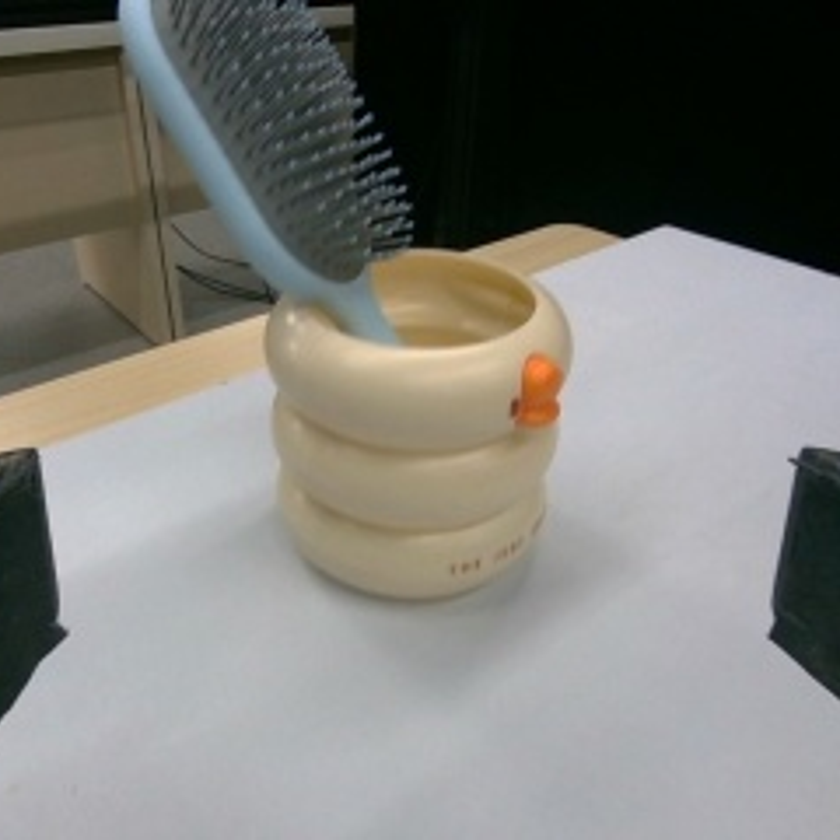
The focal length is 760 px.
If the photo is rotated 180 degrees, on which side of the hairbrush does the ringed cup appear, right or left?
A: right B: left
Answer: B
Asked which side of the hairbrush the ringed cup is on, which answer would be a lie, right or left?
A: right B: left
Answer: B
